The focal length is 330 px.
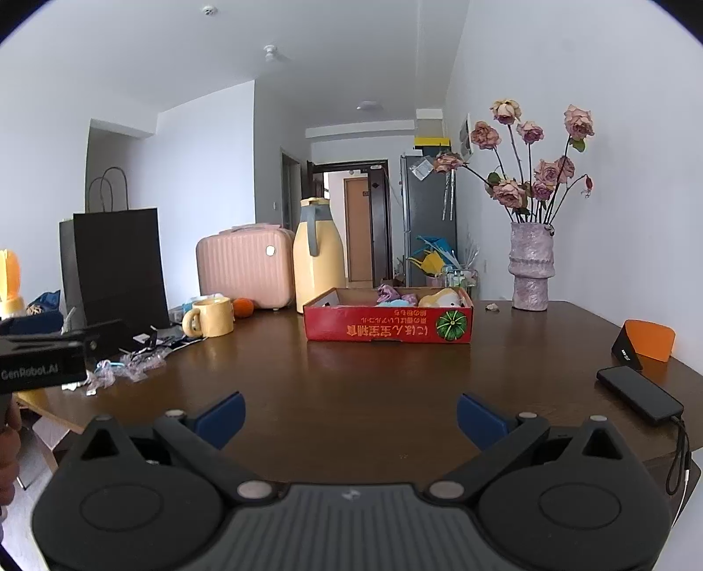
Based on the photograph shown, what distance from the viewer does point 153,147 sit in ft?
9.472

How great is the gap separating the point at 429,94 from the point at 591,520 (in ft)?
12.885

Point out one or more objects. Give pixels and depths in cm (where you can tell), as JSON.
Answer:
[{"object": "dark wooden table", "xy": [351, 373], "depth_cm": 48.5}, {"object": "phone", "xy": [638, 395]}, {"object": "shallow red cardboard box", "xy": [388, 324], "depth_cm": 59.9}, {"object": "yellow jug", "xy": [316, 259], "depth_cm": 81.6}]

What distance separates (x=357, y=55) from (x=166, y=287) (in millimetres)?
3136

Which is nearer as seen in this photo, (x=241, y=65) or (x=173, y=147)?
(x=241, y=65)

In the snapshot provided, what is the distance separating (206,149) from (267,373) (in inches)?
128.44

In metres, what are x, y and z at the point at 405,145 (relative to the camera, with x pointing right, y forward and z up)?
(0.793, 4.425, 2.607)

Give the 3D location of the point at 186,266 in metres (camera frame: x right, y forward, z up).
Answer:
(-1.792, 3.165, 0.547)

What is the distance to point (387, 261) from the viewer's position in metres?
5.027

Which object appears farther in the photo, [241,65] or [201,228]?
[201,228]

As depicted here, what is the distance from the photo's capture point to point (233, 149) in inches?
110.08

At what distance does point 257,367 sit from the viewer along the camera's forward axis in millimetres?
518

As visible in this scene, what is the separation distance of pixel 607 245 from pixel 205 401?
0.955 m

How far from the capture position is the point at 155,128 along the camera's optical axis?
282.1 centimetres

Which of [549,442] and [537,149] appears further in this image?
[537,149]

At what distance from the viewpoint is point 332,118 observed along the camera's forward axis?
13.096 ft

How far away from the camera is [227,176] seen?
2873 millimetres

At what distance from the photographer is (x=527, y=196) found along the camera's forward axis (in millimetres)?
699
